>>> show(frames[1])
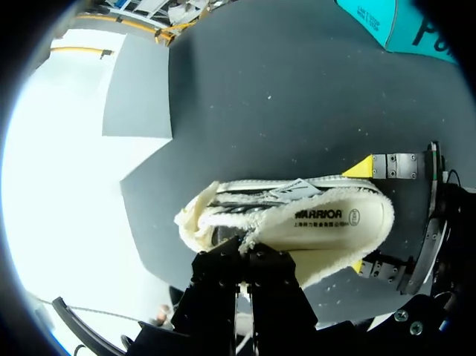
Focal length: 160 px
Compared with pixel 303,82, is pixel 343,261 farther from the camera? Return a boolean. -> false
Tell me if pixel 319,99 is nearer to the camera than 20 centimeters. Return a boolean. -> true
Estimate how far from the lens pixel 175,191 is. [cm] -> approximately 28.1 centimeters
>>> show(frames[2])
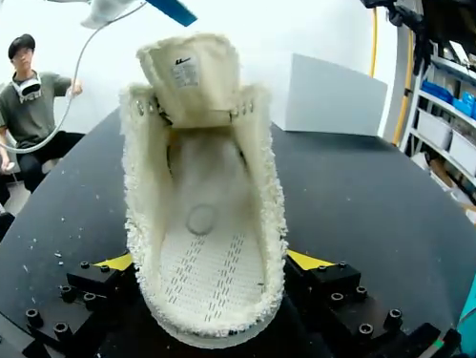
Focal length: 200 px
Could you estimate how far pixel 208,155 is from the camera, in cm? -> approximately 12.3 centimeters
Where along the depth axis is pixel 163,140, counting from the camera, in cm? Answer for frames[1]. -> approximately 26.2 centimeters
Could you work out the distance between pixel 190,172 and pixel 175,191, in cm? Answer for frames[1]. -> approximately 5.7 centimeters
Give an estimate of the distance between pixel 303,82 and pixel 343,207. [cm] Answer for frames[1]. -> approximately 15.0 centimeters
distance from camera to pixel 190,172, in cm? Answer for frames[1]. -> approximately 25.6 centimeters
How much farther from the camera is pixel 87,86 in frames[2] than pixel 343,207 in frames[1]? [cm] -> 98.8 centimeters
